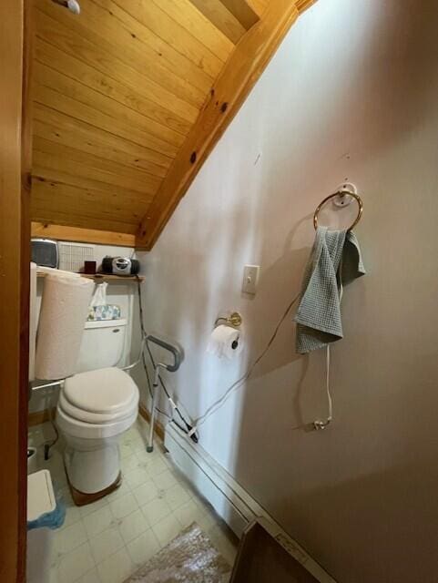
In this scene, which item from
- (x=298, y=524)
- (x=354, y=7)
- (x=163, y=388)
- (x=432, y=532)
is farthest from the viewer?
(x=163, y=388)

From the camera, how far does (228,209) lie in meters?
1.17

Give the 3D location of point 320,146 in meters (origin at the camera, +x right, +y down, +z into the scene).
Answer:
(0.36, -0.52, 0.87)

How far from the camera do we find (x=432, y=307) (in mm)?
658

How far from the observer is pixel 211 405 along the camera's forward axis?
130 cm

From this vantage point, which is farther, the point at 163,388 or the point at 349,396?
the point at 163,388

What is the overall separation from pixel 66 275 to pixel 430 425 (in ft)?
4.70

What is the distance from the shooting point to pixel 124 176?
1411 millimetres

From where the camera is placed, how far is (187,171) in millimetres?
1371

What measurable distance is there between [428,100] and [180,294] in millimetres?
1276

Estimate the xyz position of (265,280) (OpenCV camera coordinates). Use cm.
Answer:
(20, -5, 103)

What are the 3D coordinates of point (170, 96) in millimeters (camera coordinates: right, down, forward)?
(-226, -916, 1143)

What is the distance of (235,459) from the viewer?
118 cm

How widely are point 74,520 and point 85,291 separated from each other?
1071 mm

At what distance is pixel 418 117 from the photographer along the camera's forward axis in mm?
671

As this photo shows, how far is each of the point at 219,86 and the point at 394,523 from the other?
5.89 ft

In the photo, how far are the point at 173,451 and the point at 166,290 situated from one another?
39.1 inches

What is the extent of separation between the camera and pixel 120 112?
113cm

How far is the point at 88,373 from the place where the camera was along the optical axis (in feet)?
4.58

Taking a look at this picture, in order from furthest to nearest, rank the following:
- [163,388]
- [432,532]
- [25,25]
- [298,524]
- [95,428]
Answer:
[163,388] → [95,428] → [298,524] → [432,532] → [25,25]

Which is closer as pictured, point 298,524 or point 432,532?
point 432,532

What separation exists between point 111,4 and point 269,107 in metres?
0.65

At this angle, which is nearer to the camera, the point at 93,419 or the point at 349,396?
the point at 349,396
